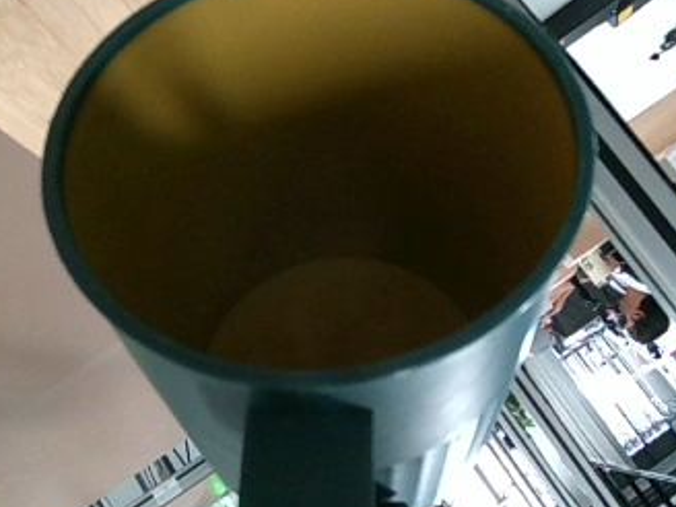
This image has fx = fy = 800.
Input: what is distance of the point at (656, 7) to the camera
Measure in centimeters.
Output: The depth is 113.5 cm.
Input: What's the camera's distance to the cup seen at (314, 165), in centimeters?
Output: Around 17.3 cm.
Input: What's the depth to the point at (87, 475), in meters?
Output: Roughly 1.459 m from the viewpoint.
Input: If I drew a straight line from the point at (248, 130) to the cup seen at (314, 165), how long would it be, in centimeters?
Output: Roughly 2.0 cm in a straight line.
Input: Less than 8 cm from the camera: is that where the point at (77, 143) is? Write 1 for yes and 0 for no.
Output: 0
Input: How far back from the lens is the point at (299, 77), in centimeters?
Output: The point at (299, 77) sits about 15.2 cm away.
